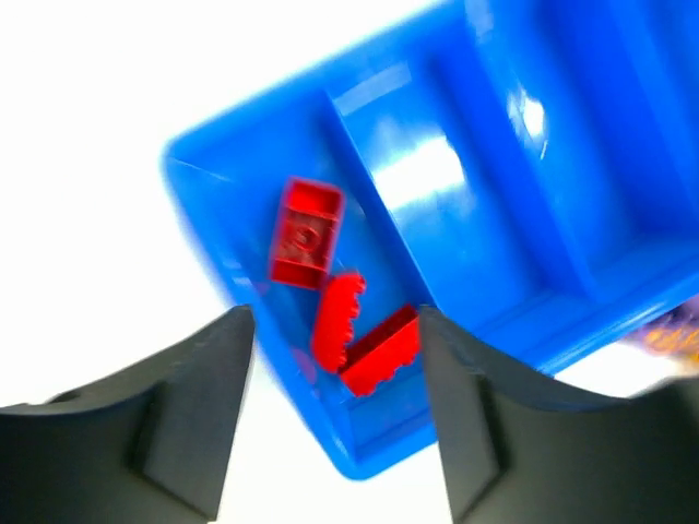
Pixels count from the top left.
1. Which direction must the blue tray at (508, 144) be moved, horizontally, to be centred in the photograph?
left
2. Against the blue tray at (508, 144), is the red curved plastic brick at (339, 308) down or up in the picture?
down
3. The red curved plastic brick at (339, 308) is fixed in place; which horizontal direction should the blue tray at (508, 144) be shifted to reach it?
left
